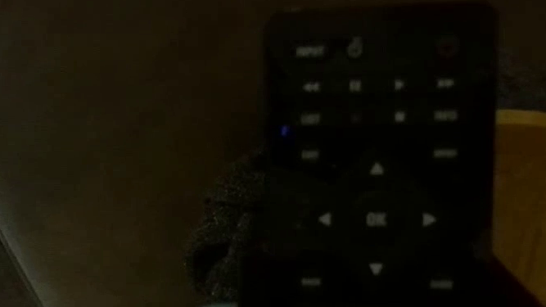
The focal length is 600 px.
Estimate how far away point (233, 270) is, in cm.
43.9
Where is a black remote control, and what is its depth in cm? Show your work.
Location: (378, 72)
Edges: (266, 202), (491, 211)
Apparent span = sqrt((491 - 266)^2 + (211 - 202)^2) = 225 px
Actual span ≈ 5.7 cm
Distance from the camera = focal length * actual span / apparent span = 600 * 5.7 / 225 = 15.2 cm
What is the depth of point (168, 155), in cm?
51.2
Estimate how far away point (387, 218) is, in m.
0.151
